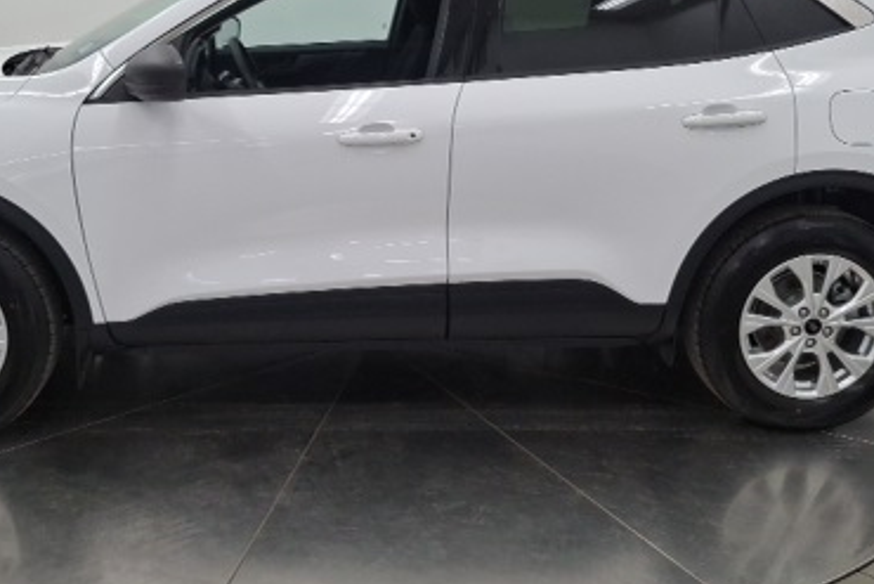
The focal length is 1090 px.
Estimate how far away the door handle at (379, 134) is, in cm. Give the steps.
Opposite edges: (337, 135), (422, 134)
True size: about 24.9 cm
Size in pixels = sqrt((422 - 337)^2 + (135 - 134)^2) = 85 px
Depth = focal length * true size / size in pixels = 1090 * 24.9 / 85 = 319.3 cm
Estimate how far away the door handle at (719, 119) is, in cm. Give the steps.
Opposite edges: (683, 119), (767, 118)
True size: about 25.1 cm
Size in pixels = sqrt((767 - 683)^2 + (119 - 118)^2) = 84 px
Depth = focal length * true size / size in pixels = 1090 * 25.1 / 84 = 325.7 cm
